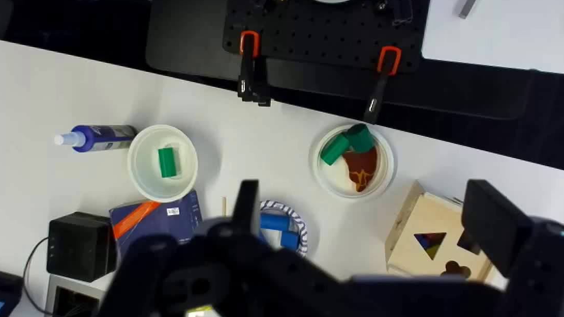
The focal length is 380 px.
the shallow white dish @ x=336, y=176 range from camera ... 29.1 inches
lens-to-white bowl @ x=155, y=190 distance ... 31.2 inches
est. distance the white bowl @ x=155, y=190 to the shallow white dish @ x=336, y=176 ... 14.7 inches
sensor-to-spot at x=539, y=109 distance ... 56.0 inches
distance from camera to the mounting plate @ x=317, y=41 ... 25.9 inches
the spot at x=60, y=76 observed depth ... 33.4 inches
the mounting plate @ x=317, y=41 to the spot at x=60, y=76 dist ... 23.1 inches
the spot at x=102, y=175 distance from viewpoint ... 33.5 inches
